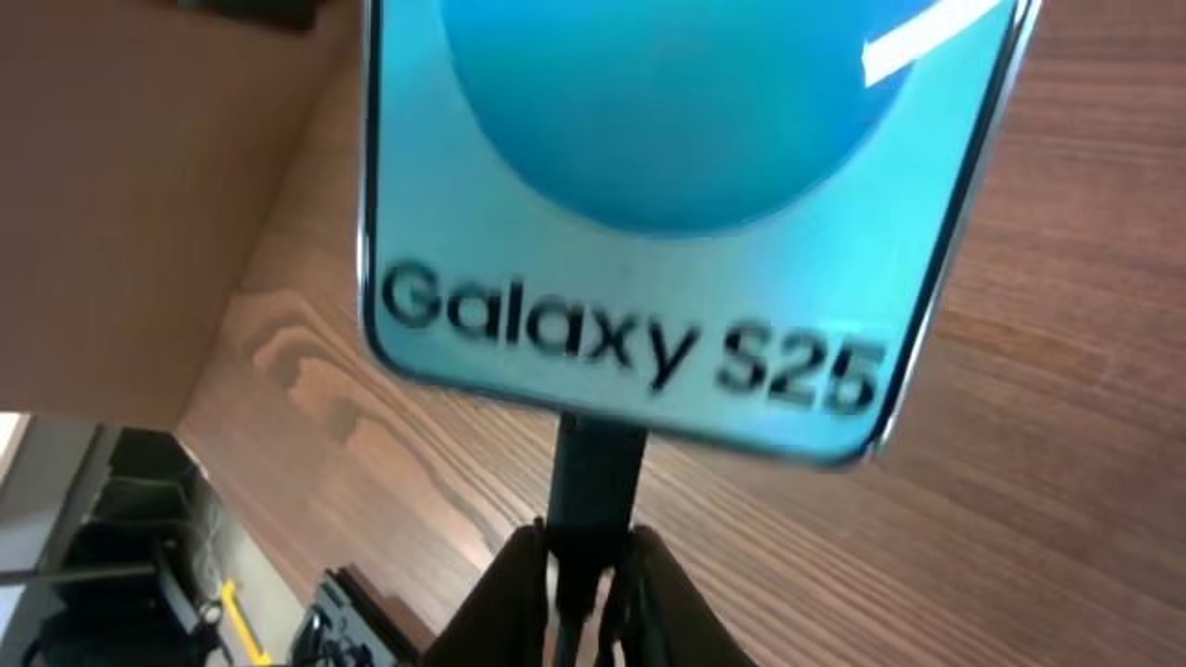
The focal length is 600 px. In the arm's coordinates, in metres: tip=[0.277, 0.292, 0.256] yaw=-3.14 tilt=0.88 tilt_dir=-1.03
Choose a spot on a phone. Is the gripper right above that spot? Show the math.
Phone: pixel (673, 173)
Spot straight below the gripper: (585, 552)
Gap right in the picture ≈ 0.031 m
Gap up in the picture ≈ 0.041 m
Picture right, in the arm's axes = (cos(yaw), sin(yaw)) = (cos(-3.14), sin(-3.14)) = (-1.000, -0.002)
Picture up, in the arm's axes = (-sin(yaw), cos(yaw)) = (0.002, -1.000)
Move = gap right × picture right + gap up × picture up = 0.031 × (-1.000, -0.002) + 0.041 × (0.002, -1.000) = (-0.031, -0.041) m
Target = tip + move = (0.277, 0.292) + (-0.031, -0.041) = (0.246, 0.251) m
Distance to move = √((-0.031)² + (-0.041)²) = 0.051 m
Lined up (within 0.02 m)? 0.051 ≥ 0.02, so no
